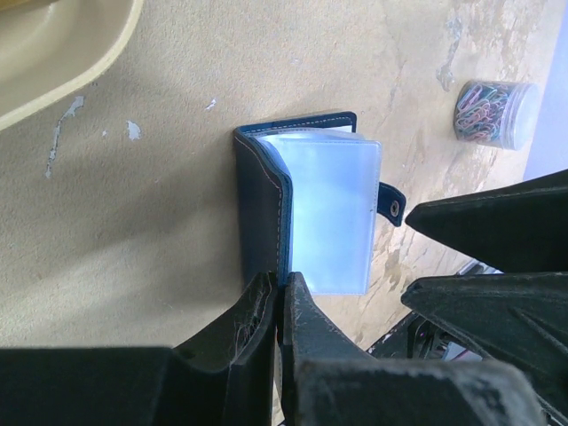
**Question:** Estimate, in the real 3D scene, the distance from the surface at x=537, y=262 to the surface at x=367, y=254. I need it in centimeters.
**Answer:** roughly 8.0 centimetres

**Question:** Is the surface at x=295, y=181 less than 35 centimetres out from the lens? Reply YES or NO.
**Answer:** YES

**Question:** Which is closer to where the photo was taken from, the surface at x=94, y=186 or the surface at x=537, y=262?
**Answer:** The surface at x=94, y=186, by the look of it.

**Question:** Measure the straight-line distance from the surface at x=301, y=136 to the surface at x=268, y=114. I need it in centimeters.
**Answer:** My estimate is 2.0 centimetres.

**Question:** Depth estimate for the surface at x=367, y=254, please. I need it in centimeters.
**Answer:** That's 20.2 centimetres.

